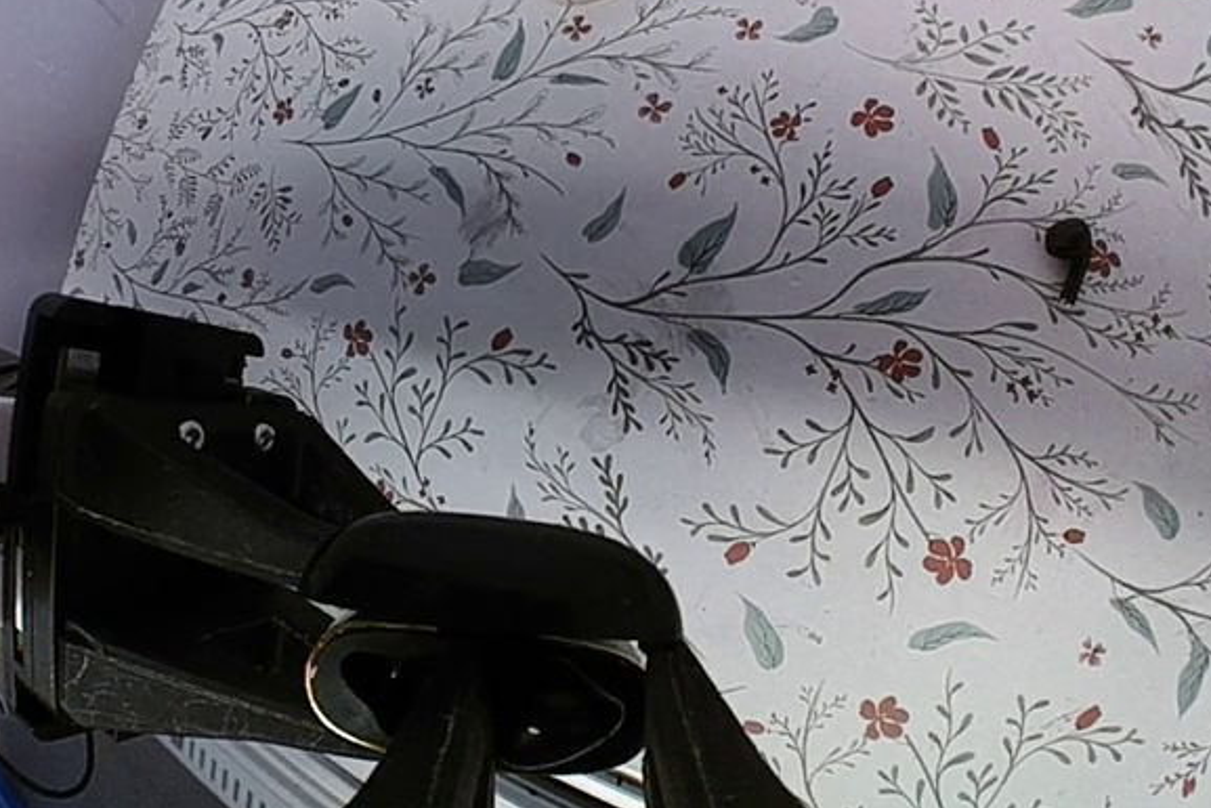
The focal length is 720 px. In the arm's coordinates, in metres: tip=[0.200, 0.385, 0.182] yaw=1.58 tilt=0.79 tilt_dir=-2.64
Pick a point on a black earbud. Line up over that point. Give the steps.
Black earbud: at (1069, 240)
Going straight down, the gripper lands at: (565, 670)
Gap right in the picture ≈ 0.122 m
Gap up in the picture ≈ 0.097 m
Picture right, in the arm's axes = (cos(yaw), sin(yaw)) = (cos(1.58), sin(1.58)) = (-0.009, 1.000)
Picture up, in the arm's axes = (-sin(yaw), cos(yaw)) = (-1.000, -0.009)
Move = gap right × picture right + gap up × picture up = 0.122 × (-0.009, 1.000) + 0.097 × (-1.000, -0.009) = (-0.098, 0.121) m
Goal = tip + move = (0.200, 0.385) + (-0.098, 0.121) = (0.102, 0.506) m
Length of the move = √((-0.098)² + 0.121²) = 0.156 m
Already lined up (within 0.02 m)? 0.156 ≥ 0.02, so no
